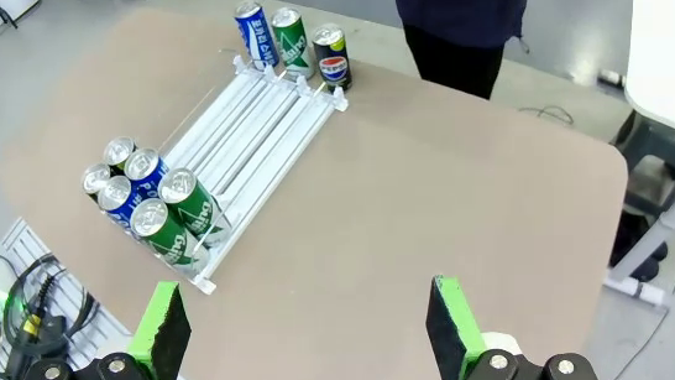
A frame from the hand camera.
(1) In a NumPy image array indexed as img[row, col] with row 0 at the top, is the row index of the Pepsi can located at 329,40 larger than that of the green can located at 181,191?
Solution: no
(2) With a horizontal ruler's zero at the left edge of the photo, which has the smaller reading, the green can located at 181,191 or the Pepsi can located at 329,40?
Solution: the green can
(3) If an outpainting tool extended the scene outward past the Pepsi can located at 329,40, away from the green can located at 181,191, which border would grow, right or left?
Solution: right
